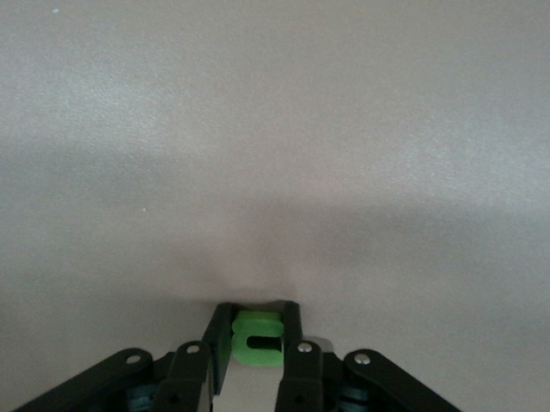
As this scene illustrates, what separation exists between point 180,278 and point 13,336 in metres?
0.085

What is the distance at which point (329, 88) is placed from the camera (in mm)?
147

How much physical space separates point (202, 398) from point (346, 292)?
0.087 metres

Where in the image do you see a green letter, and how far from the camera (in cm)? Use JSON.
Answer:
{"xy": [257, 341], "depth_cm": 15.2}

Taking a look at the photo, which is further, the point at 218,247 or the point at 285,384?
the point at 218,247

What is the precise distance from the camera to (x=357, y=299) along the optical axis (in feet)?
0.519

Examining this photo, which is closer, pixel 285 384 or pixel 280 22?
pixel 285 384

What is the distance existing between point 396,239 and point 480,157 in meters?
0.054

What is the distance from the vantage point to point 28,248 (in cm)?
15.3

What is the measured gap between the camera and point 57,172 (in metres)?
0.150

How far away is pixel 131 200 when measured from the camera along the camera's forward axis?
152mm

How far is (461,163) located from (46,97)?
189 mm

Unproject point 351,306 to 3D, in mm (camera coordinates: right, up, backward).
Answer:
(35, -46, -159)

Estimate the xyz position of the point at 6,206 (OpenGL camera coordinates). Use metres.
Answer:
(-0.124, 0.001, -0.151)

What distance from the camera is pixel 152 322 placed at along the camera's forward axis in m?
0.158

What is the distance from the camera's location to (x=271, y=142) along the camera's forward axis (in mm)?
149

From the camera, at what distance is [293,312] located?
150mm
